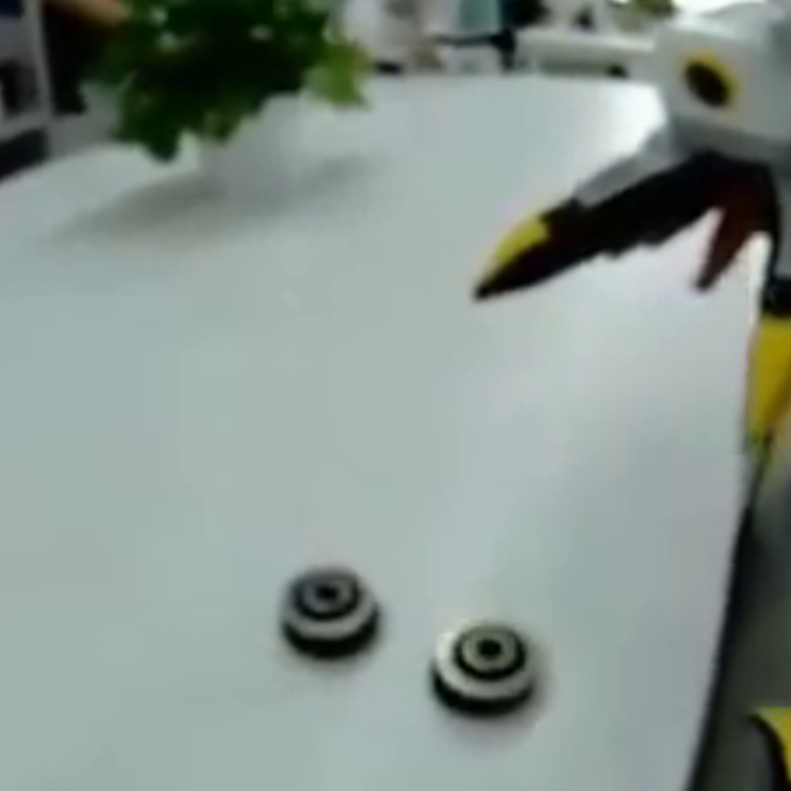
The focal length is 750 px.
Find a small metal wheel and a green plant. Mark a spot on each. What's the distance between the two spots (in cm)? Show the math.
Small metal wheel: at (327, 617), depth ≈ 30.2 cm
Green plant: at (211, 47), depth ≈ 77.1 cm
Offset in the image plane ≈ 50.0 cm
Depth offset = 77.1 - 30.2 = 46.9 cm
Distance = √(offset in the image plane² + depth offset²) = √(50.0² + 46.9²) = 68.6 cm
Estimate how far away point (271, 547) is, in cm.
36.8
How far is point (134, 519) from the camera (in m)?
0.39
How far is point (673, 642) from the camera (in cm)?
28.8
